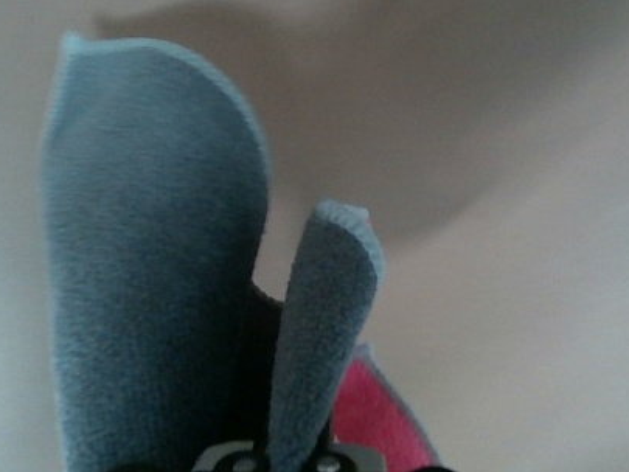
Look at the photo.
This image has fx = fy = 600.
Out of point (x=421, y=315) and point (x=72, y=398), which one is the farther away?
point (x=421, y=315)
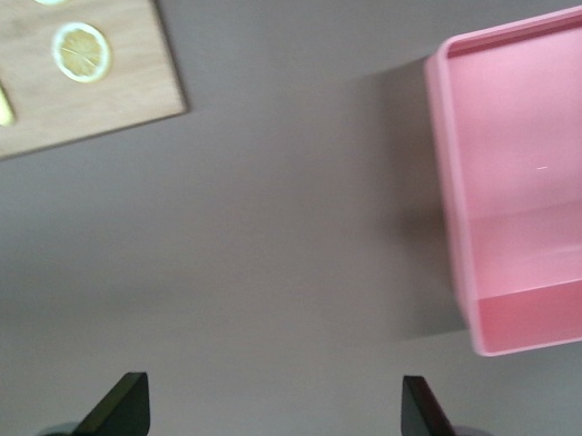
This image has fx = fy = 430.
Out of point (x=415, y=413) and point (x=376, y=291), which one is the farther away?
point (x=376, y=291)
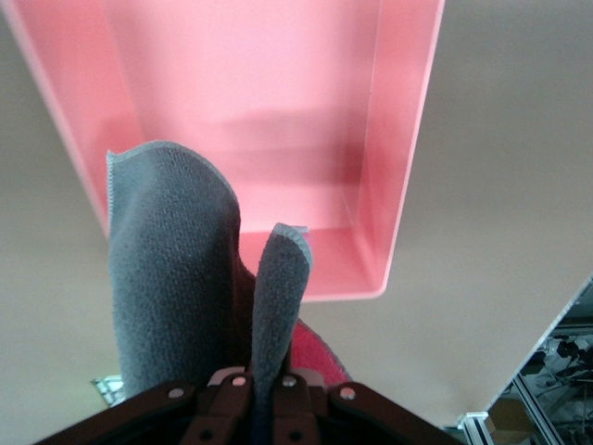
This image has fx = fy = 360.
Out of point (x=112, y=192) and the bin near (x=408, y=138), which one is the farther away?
bin near (x=408, y=138)
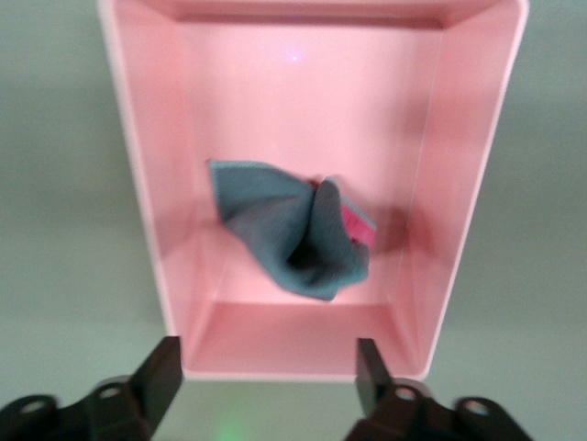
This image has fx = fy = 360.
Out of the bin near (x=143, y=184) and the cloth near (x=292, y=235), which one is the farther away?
cloth
